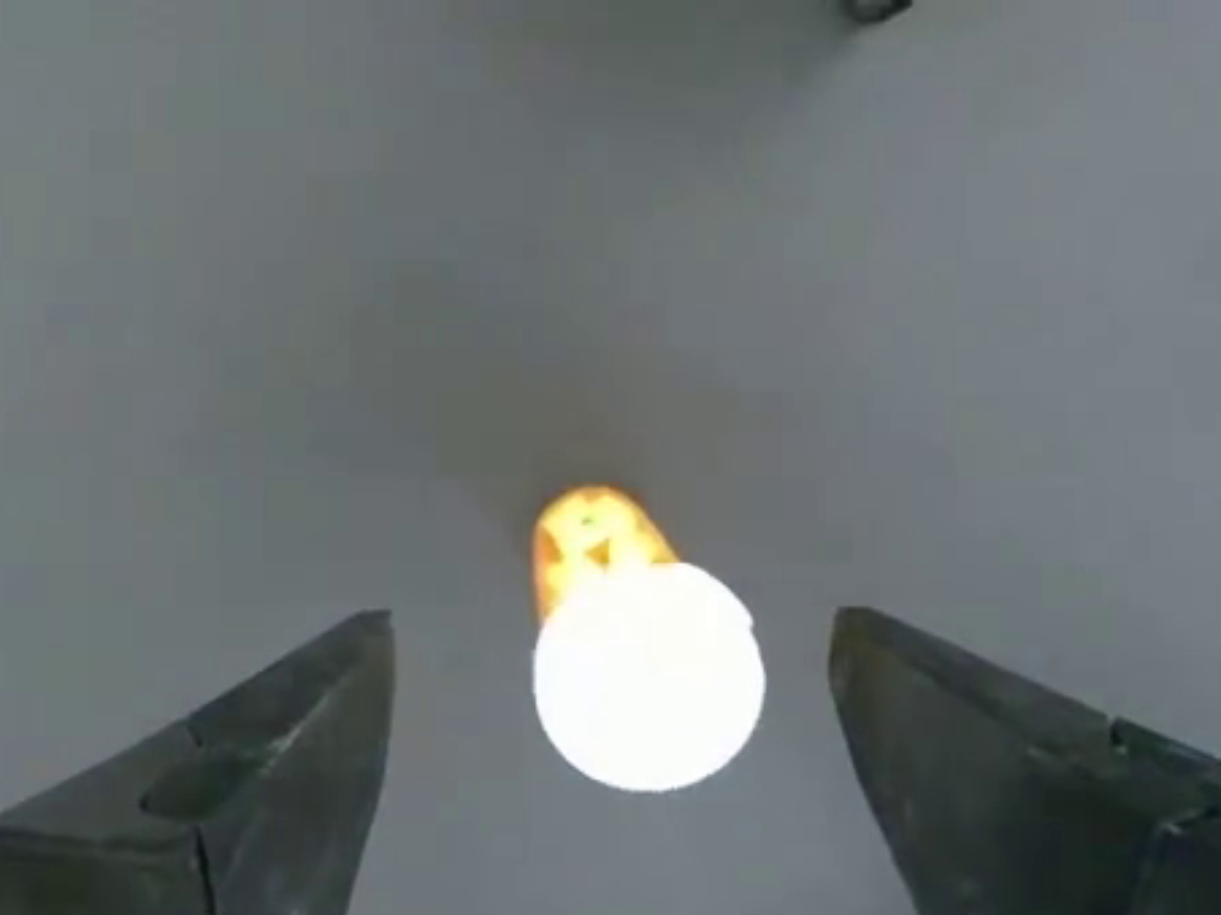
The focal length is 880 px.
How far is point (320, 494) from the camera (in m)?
0.157
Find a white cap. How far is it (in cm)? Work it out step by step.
Location: (645, 664)
Opposite edges: (536, 708), (760, 652)
Size in the image = sqrt((760 - 536)**2 + (708 - 652)**2) = 231 px
Actual size ~ 2.8 cm
Distance = focal length * actual size / size in the image = 880 * 2.8 / 231 = 10.7 cm
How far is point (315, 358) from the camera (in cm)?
15.2
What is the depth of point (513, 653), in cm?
16.5
